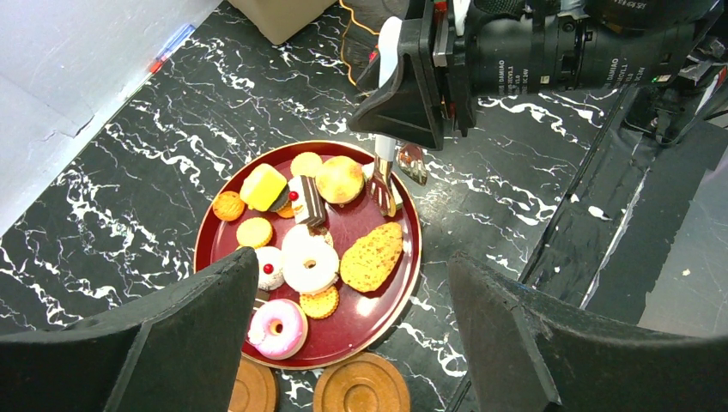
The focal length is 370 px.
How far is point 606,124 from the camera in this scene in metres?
0.49

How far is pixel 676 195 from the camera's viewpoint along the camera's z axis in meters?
0.44

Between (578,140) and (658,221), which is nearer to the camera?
(658,221)

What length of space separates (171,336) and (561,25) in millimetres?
227

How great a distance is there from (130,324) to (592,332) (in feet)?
0.29

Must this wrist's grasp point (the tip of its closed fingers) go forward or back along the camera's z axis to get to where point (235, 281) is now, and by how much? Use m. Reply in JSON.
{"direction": "back", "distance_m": 0.027}

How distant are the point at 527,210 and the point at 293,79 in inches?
16.35

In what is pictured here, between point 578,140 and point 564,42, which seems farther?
point 578,140

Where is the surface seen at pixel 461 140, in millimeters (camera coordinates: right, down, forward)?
(146, -97, 520)

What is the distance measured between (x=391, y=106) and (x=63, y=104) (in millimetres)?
634

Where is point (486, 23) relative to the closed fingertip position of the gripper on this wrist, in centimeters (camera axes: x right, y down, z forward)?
(7.6, -12.4, 6.1)

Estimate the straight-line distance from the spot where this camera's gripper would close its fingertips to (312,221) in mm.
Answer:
337

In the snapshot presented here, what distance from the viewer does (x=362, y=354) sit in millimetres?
430

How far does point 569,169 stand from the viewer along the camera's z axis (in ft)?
1.57

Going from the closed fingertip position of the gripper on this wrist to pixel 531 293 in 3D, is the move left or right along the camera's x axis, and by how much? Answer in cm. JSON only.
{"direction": "right", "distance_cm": 4.8}

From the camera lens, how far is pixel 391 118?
0.28 m

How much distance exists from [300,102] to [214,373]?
53.8cm

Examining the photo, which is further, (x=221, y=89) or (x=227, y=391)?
(x=221, y=89)

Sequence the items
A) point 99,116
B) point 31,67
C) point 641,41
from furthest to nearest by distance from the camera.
1. point 99,116
2. point 31,67
3. point 641,41

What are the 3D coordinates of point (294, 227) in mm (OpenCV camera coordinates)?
(-85, 25, 507)

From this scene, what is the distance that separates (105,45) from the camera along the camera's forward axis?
622 mm

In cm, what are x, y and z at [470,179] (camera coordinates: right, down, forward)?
(15.2, -4.0, 49.6)

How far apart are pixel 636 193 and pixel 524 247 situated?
0.509 feet

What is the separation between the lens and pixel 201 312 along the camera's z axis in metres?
0.10

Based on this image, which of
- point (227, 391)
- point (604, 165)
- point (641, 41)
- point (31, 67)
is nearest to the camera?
point (227, 391)

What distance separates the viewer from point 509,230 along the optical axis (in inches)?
18.22

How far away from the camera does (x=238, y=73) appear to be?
0.64 meters
